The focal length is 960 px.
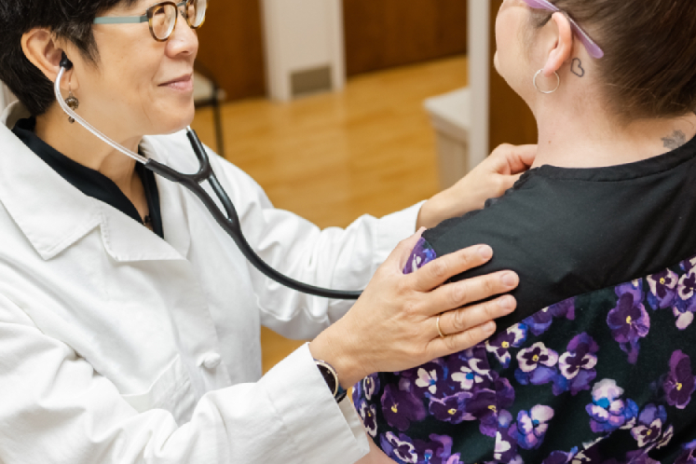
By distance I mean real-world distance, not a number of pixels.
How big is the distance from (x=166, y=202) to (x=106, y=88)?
23 cm

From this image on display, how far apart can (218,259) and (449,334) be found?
1.72 feet

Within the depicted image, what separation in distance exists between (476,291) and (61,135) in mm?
605

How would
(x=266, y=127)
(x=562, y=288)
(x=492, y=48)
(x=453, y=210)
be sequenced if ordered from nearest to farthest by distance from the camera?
(x=562, y=288), (x=453, y=210), (x=492, y=48), (x=266, y=127)

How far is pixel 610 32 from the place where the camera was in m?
0.81

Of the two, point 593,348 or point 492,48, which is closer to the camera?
point 593,348

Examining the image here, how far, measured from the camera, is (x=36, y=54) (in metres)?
1.08

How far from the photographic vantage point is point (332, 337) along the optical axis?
983 millimetres

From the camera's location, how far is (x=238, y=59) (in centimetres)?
452

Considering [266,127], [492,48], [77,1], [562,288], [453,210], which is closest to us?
[562,288]

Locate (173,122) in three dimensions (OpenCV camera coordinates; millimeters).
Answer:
(-203, -128, 1111)

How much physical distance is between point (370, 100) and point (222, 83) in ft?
2.34

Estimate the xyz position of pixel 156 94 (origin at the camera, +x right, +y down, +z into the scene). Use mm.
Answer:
(-220, -159, 1098)

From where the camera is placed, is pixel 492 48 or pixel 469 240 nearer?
pixel 469 240

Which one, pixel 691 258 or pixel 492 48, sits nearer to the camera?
pixel 691 258

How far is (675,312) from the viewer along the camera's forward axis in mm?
859

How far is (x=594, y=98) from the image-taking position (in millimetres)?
864

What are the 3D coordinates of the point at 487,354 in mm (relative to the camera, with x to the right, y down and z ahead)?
(124, 108, 857)

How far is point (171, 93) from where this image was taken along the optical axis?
1106 mm

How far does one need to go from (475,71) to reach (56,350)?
4.57ft

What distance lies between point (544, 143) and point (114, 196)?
0.56 m

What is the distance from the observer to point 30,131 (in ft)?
3.95

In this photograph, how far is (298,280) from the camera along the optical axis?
1.40 m
